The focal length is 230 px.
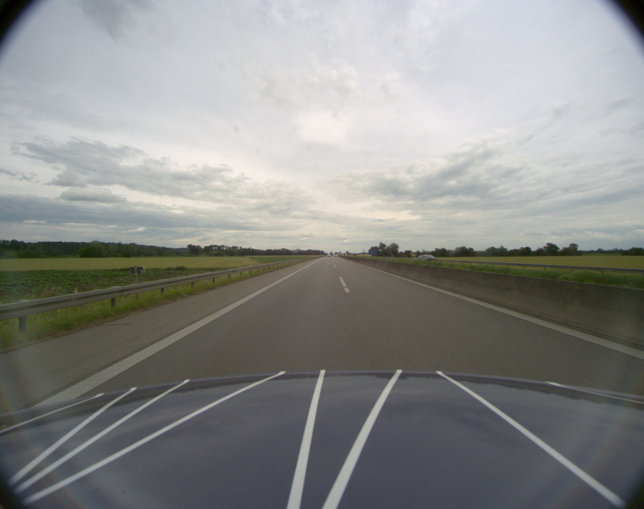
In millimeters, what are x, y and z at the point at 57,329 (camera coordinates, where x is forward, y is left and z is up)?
(4987, 5864, -1604)

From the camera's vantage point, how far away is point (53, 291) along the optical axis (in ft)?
70.2

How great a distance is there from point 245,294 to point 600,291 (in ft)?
34.7

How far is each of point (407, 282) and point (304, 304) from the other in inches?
268

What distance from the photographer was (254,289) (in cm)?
1116

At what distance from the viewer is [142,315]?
6737 millimetres

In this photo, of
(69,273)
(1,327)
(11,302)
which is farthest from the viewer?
(69,273)

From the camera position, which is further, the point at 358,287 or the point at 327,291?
the point at 358,287

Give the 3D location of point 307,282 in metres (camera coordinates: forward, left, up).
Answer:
(13.12, 0.93, -1.51)

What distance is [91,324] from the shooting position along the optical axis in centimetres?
565

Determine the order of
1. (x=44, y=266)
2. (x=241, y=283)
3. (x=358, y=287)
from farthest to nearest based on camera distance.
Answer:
(x=44, y=266) > (x=241, y=283) > (x=358, y=287)

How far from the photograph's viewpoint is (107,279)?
3271 cm

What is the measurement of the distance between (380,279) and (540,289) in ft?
29.0

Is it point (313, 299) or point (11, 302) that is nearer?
point (313, 299)

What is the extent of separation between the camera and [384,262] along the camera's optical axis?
20.3 m

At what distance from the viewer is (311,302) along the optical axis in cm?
784

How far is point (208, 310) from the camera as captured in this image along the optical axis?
7.17 m

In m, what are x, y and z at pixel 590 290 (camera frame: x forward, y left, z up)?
(4.84, -5.73, -0.71)

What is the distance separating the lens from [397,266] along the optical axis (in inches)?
643

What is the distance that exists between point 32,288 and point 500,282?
127 ft

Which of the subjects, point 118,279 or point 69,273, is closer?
point 118,279

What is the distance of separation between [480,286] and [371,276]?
8.84 meters

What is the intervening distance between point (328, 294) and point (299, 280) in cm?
562
